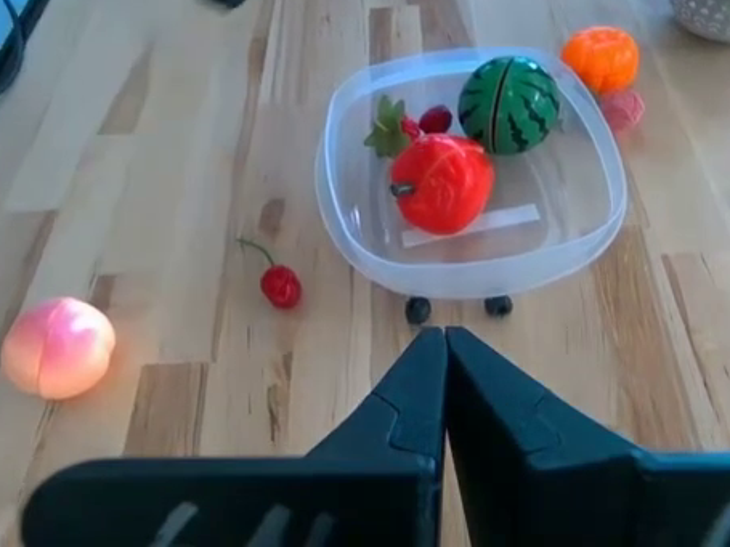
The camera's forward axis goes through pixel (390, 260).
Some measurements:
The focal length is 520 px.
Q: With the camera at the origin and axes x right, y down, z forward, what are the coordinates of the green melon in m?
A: [0.065, -0.101, 0.320]
